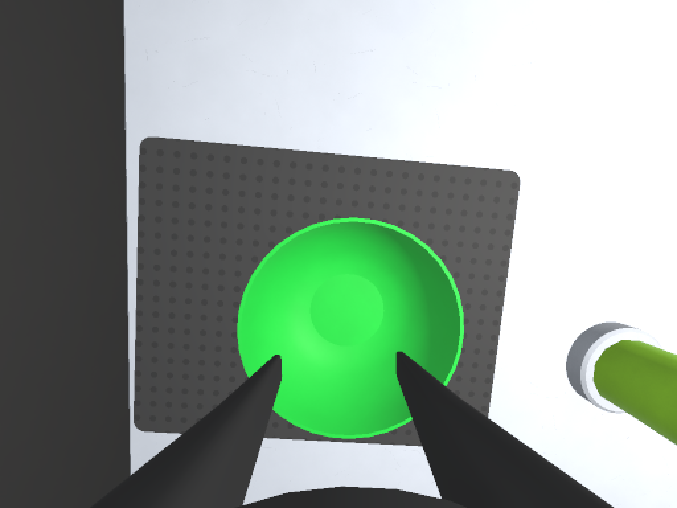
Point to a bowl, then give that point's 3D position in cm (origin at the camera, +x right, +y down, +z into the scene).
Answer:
(349, 323), at (1.1, 7.0, 30.5)

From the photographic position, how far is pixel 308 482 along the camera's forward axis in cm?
32.6

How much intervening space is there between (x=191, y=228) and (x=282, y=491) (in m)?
0.294

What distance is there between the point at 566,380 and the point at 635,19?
1.197 feet

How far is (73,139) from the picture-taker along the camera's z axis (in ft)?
1.880

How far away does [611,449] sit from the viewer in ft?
1.101

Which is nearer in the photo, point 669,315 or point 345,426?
point 345,426

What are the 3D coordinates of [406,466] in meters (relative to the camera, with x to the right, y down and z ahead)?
(0.074, 0.230, 0.329)

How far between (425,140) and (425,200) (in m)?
0.057

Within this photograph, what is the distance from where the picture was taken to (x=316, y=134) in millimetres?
292

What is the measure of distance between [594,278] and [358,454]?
309 millimetres

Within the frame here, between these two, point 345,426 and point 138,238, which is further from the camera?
point 138,238

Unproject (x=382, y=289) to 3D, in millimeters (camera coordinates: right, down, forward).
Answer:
(44, 35, 302)

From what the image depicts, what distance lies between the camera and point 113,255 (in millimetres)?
695

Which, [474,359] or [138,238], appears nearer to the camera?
[138,238]

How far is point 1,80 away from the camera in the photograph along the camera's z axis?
44.5 cm

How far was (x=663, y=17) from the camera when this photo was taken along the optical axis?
0.961 ft

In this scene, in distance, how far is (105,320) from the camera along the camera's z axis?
679mm
